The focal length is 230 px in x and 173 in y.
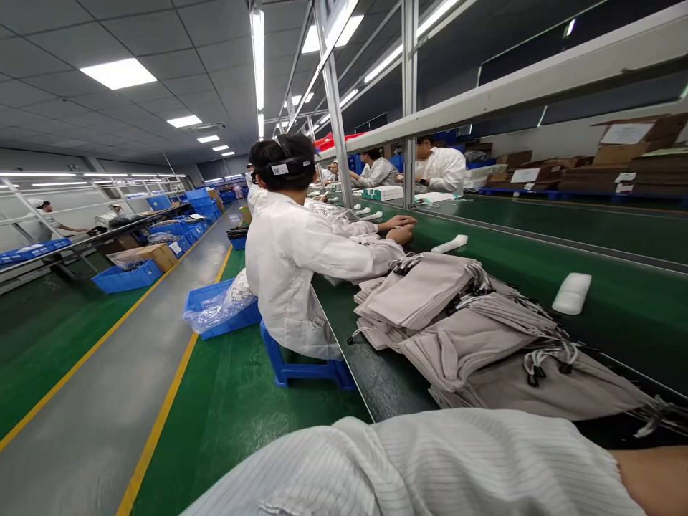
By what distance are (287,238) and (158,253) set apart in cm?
329.1

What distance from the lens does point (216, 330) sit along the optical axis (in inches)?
54.85

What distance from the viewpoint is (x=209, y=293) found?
1.63 metres

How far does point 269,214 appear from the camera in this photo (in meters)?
0.59

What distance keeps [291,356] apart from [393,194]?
1519 millimetres

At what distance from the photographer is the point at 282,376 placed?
100.8 centimetres

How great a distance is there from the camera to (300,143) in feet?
1.89

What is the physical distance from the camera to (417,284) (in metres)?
0.45

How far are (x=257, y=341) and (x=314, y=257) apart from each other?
1.19 meters

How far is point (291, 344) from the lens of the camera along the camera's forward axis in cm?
81.5

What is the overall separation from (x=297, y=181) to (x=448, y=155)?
158.6cm

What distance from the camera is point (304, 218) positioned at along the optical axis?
54.7 cm

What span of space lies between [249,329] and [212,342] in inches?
10.23

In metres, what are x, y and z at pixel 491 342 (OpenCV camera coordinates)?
(0.192, 0.151, 0.352)

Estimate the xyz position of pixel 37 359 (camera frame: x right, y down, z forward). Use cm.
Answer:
(-240.3, 107.9, 130.4)

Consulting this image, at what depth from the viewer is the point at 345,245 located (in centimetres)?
60.7

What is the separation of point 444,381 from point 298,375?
0.94 m

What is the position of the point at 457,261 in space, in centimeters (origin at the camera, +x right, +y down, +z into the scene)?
(17.7, 0.7, 41.5)
